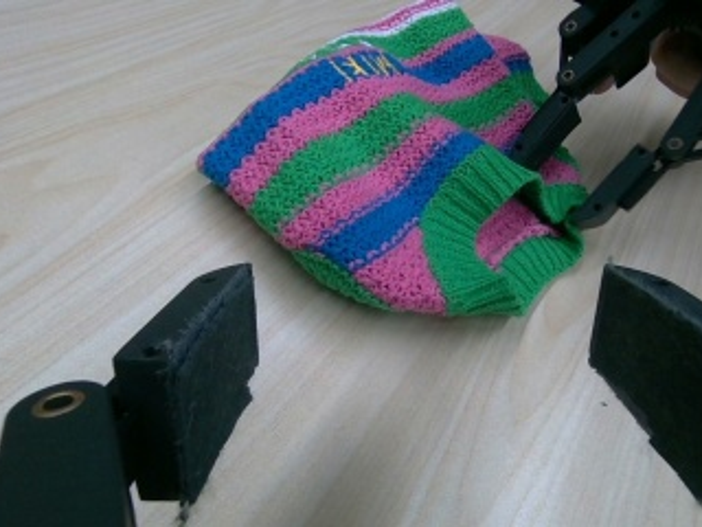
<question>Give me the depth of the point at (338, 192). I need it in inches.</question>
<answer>6.4 in</answer>
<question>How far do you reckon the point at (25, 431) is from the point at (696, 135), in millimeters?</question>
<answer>211 mm</answer>
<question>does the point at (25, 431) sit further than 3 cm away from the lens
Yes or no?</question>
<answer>Yes</answer>
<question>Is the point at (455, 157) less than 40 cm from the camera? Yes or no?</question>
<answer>Yes</answer>
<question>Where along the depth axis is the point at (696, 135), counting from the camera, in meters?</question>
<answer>0.168 m</answer>
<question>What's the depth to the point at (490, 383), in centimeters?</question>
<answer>15.9 cm</answer>
